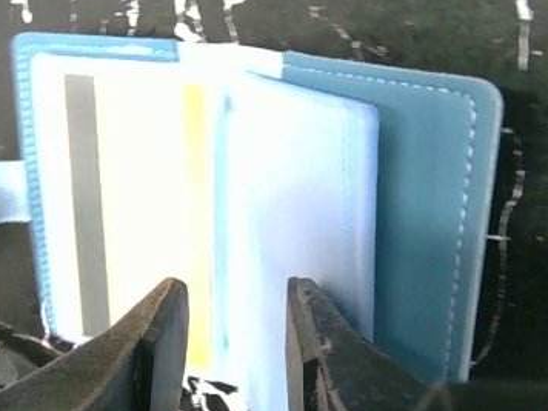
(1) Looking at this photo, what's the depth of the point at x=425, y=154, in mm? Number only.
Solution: 139
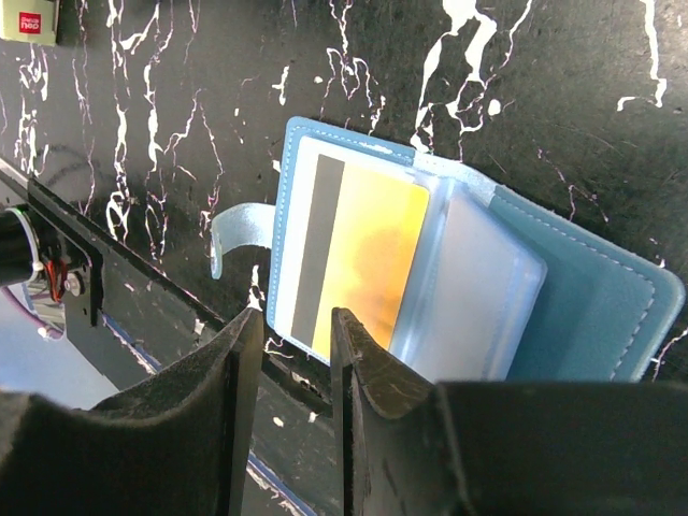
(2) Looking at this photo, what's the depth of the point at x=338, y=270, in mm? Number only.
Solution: 191
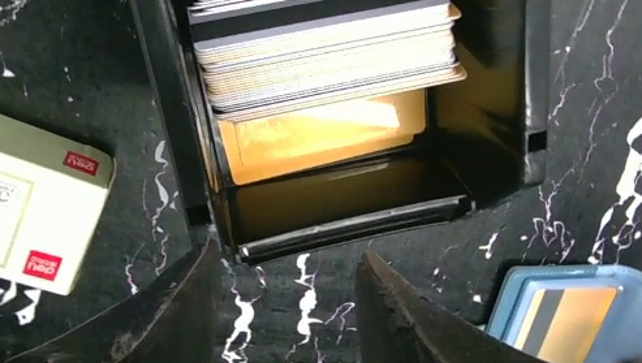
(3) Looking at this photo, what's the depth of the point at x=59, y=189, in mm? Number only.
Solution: 204
